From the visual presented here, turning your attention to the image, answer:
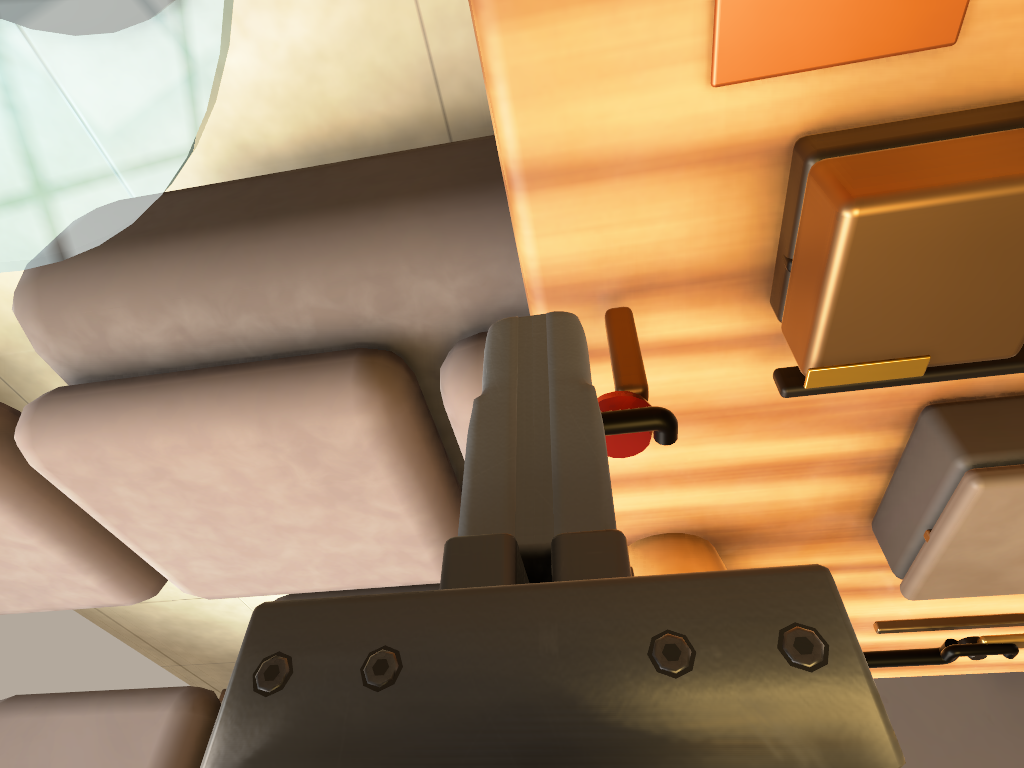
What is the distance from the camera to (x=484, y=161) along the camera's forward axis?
2.513ft

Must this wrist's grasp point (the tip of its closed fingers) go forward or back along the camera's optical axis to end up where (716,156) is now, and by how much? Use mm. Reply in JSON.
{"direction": "forward", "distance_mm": 128}

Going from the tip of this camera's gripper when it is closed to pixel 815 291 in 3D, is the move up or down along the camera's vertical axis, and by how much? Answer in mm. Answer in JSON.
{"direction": "up", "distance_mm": 29}

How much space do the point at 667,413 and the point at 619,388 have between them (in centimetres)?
2.6

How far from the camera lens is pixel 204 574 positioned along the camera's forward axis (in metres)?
0.99

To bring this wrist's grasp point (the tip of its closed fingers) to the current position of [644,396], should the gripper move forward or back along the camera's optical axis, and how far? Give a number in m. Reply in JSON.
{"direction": "forward", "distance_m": 0.126}

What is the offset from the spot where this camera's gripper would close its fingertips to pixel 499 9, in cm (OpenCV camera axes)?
(-1.0, -13.0, 9.0)

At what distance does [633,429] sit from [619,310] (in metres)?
0.08

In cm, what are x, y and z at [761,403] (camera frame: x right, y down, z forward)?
(15.4, 1.2, 36.5)

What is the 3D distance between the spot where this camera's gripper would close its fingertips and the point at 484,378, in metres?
0.02

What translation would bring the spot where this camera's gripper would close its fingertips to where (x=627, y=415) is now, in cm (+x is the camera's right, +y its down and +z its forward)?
(4.1, 2.2, 10.9)

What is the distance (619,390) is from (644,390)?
0.035 feet

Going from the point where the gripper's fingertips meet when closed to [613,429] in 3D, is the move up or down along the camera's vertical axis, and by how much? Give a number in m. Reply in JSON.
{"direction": "down", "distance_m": 0.027}

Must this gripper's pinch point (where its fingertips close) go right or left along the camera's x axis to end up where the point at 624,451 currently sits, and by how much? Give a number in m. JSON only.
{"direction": "right", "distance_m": 0.043}

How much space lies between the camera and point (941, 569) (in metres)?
0.38

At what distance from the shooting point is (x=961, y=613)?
0.56 m

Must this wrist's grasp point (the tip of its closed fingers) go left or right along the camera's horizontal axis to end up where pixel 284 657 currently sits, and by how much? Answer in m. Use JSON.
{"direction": "left", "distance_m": 0.032}

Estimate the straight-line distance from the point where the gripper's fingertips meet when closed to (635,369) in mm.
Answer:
139

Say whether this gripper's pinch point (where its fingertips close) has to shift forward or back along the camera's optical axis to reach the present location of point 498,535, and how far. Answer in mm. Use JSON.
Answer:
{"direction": "back", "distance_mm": 46}

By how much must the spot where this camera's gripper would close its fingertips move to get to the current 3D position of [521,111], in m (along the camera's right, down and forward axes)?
(-0.002, -0.104, 0.116)
